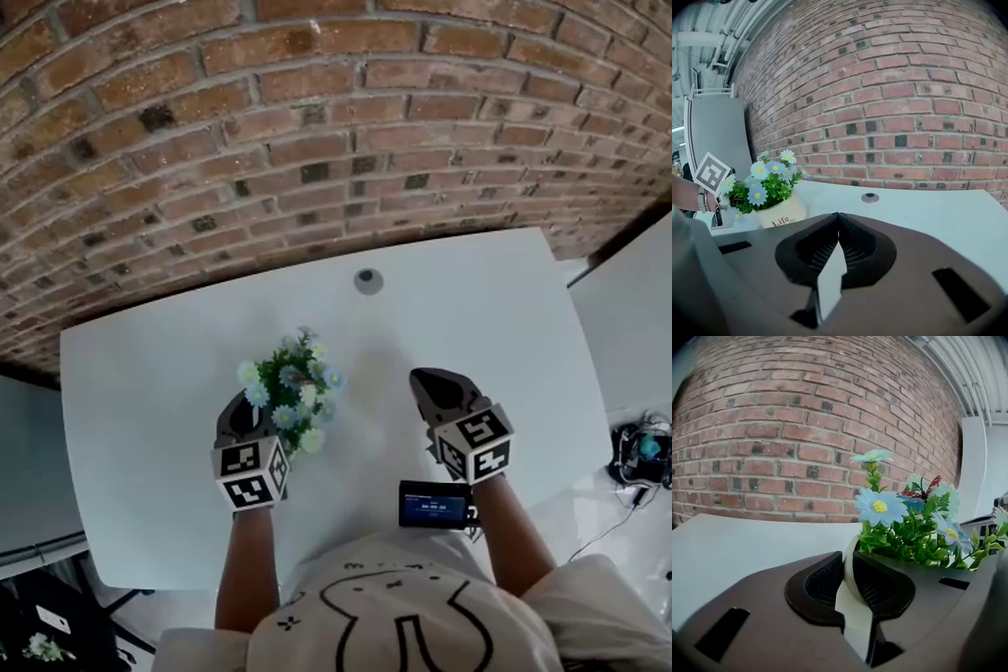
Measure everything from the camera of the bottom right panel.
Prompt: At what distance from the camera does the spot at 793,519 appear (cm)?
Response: The spot at 793,519 sits about 34.0 centimetres away.

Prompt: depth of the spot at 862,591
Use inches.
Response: Close to 2.9 inches.

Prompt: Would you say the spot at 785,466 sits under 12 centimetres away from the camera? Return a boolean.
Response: False

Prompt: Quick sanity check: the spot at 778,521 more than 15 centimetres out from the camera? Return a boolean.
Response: True

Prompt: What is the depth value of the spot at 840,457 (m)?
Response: 0.322 metres.

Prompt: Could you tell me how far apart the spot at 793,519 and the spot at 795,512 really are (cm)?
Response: Around 3.0 centimetres, point to point.

